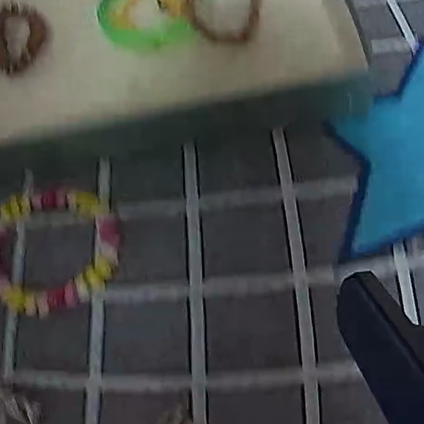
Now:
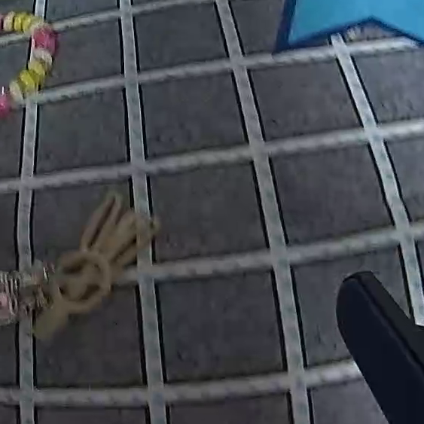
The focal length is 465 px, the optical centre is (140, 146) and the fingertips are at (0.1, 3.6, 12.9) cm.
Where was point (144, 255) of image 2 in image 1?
out of view
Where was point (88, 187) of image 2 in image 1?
[152, 396]
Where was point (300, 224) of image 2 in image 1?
out of view
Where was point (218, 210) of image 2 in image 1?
out of view
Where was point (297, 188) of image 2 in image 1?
[340, 414]
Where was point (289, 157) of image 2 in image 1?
[337, 385]
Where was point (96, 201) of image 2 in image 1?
[158, 412]
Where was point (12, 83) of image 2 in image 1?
[78, 276]
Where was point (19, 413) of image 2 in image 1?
out of view
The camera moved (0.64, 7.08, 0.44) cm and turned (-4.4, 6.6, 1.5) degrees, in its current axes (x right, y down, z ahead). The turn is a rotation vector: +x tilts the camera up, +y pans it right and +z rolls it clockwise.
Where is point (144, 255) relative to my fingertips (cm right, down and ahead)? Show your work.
In image 1: out of view, so can't triangulate
Estimated depth ≈ 15.0 cm
Right of the camera = (x − centre x) × depth ÷ focal length = (144 − 140) × 15.0 ÷ 465 = 0.1 cm
Down from the camera = (y − centre y) × depth ÷ focal length = (255 − 146) × 15.0 ÷ 465 = 3.5 cm
From the fingertips = (right, down, depth) − fingertips = (0.1, 3.5, 15.0) − (0.1, 3.6, 12.9) = (0.0, -0.1, 2.1) cm
Would the fingertips close on that exact spot? no
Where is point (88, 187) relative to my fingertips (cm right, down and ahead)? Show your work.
In image 1: (152, 396)
Lens distortion: too large to triangulate
Estimated depth ≈ 16.7 cm
Right of the camera = (x − centre x) × depth ÷ focal length = (88 − 140) × 16.7 ÷ 465 = -1.9 cm
Down from the camera = (y − centre y) × depth ÷ focal length = (187 − 146) × 16.7 ÷ 465 = 1.5 cm
From the fingertips = (right, down, depth) − fingertips = (-1.9, 1.5, 16.7) − (0.1, 3.6, 12.9) = (-2.0, -2.1, 3.8) cm
Would the fingertips close on that exact spot? no
